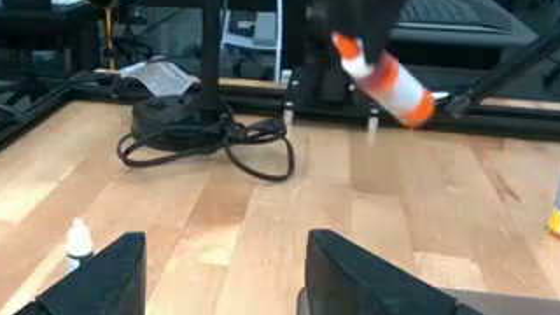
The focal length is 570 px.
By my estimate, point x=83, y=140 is 0.647 m from the camera.
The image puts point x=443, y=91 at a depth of 0.867 m.
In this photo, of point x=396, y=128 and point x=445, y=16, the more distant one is point x=445, y=16.
